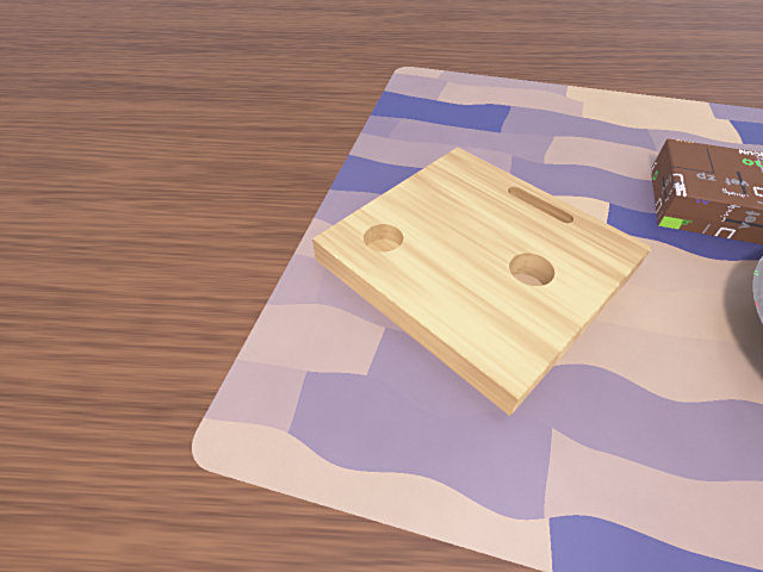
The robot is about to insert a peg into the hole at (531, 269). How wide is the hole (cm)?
Roughly 2.3cm.
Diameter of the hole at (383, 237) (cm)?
Roughly 2.2cm.
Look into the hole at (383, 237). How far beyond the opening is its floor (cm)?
Roughly 1.2cm.
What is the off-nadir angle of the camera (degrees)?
Roughly 40°.
